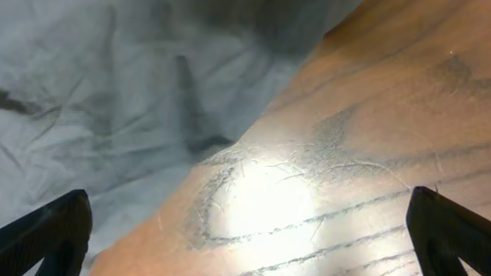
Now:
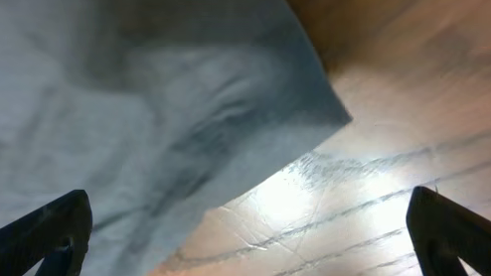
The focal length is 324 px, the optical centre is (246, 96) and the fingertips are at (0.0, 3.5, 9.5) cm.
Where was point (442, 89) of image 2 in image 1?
[447, 105]
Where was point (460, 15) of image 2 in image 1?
[464, 47]
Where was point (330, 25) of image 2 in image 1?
[362, 44]
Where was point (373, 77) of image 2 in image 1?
[392, 90]
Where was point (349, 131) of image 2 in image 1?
[369, 133]
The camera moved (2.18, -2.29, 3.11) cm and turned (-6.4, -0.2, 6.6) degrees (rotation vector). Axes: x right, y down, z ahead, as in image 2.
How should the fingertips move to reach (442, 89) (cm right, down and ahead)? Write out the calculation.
Same point in image 1: (447, 105)
Lens distortion: small
With the camera's turn undone = (447, 105) rotated by (6.4, 0.2, -6.6) degrees = (448, 45)
Parallax in y = 45 - 89 = -44 px
Pixels from centre = 45 - 96 = -51 px
Depth = (focal length × move down - pixels from centre × move ahead) / parallax = (324 × (-2.29) - (-51) × 3.11) / (-44) = (-741.96 - (-158.61)) / (-44) = -583.35 / (-44) = 13.3 cm
Right of the camera = (x - centre x) × depth / focal length = (442 - 246) × 13.3 / 324 = 8.0 cm
Down from the camera = (y - centre y) × depth / focal length = (89 - 96) × 13.3 / 324 = -0.3 cm
Offset = (right, down, depth) - fingertips = (8.0, -0.3, 13.3) - (0.0, 3.5, 9.5) = (8.0, -3.8, 3.8) cm
Would closing now pinch that exact spot? no
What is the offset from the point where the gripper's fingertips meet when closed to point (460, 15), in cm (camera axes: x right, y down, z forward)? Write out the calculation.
Same point in image 1: (464, 47)
Lens distortion: small
With the camera's turn undone = (464, 47) rotated by (6.4, 0.2, -6.6) degrees = (462, -17)
Parallax in y = -17 - 15 = -32 px
Pixels from centre = -17 - 96 = -113 px
Depth = (focal length × move down - pixels from centre × move ahead) / parallax = (324 × (-2.29) - (-113) × 3.11) / (-32) = (-741.96 - (-351.43)) / (-32) = -390.53 / (-32) = 12.2 cm
Right of the camera ≈ 8.2 cm
Down from the camera ≈ -3.1 cm
Offset = (right, down, depth) - fingertips = (8.2, -3.1, 12.2) - (0.0, 3.5, 9.5) = (8.2, -6.6, 2.7) cm
Would closing now pinch that exact spot? no
